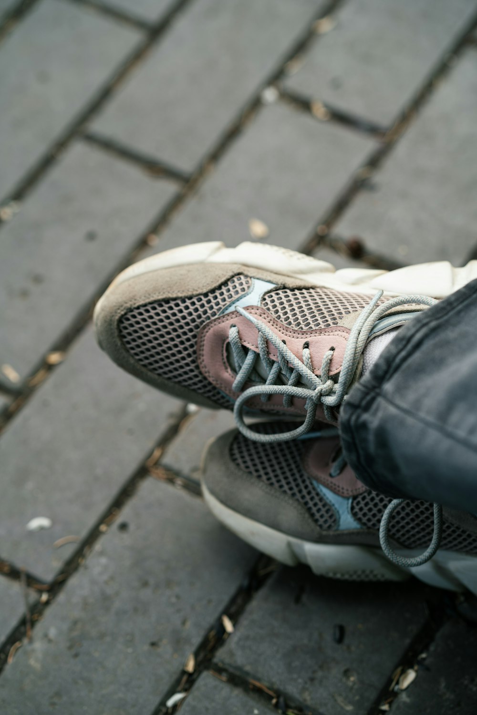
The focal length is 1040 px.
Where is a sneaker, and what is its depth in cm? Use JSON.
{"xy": [257, 324], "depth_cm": 63.5}
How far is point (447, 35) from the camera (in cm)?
84.2
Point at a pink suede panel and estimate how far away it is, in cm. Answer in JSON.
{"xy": [250, 340], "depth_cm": 64.4}
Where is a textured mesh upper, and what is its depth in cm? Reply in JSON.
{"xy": [177, 335], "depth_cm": 66.1}
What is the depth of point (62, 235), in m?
0.798
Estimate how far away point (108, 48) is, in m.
0.864
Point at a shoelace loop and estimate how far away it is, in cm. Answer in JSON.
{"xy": [409, 559], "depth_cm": 61.9}
